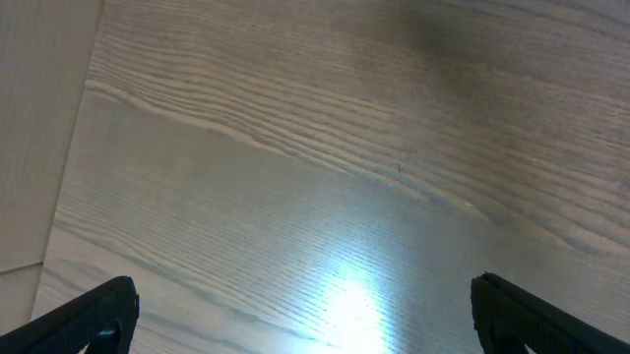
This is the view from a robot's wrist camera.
Query: Tell me if pixel [90, 48] is farther away than pixel [395, 70].
a) No b) Yes
Result: b)
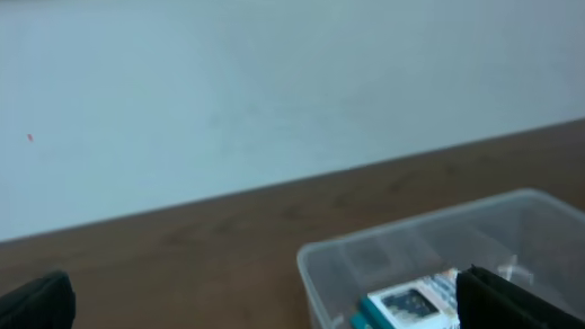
Query: Tell me if pixel [250, 287] is farther away than pixel [257, 193].
a) Yes b) No
Result: b)
